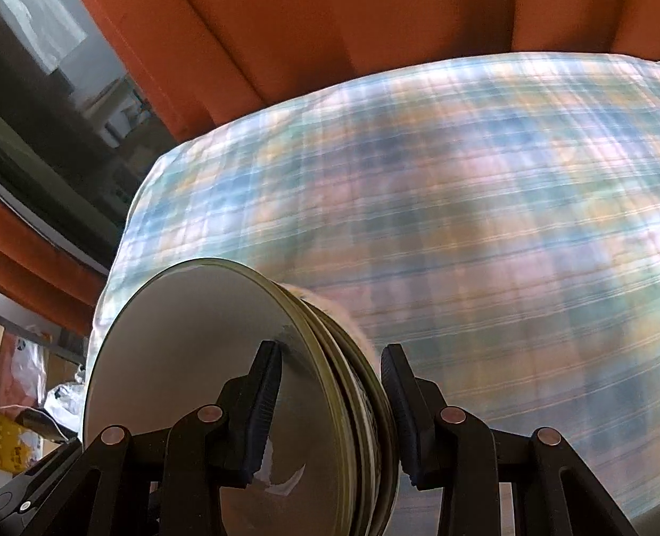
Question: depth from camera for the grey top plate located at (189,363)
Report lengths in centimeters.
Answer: Approximately 12.3 centimeters.

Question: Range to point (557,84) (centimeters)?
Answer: Approximately 33.7 centimeters.

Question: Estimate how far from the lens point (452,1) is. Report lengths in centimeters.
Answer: Approximately 33.4 centimeters.

